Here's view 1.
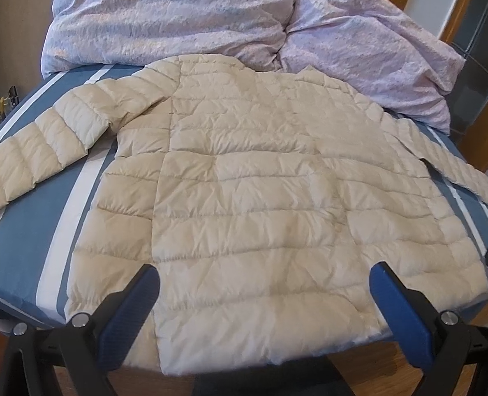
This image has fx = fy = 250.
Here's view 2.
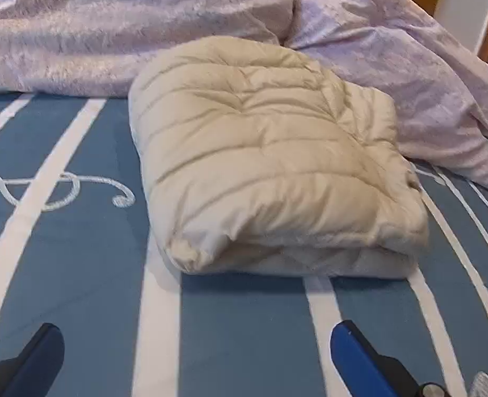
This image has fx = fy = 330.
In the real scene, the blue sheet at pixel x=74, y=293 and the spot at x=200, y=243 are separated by ten centimetres, point to point.
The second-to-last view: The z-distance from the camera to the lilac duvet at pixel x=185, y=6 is forty-four centimetres.
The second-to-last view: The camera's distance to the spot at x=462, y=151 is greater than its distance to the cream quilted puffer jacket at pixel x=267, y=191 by one hundred four centimetres.
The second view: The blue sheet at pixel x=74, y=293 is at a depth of twenty centimetres.
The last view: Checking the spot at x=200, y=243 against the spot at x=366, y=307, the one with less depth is the spot at x=200, y=243.
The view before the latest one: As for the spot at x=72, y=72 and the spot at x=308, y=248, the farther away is the spot at x=72, y=72.
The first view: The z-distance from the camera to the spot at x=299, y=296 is twenty centimetres.
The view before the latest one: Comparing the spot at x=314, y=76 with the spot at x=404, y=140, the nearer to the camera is the spot at x=404, y=140.
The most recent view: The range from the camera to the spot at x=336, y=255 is twenty-six centimetres.
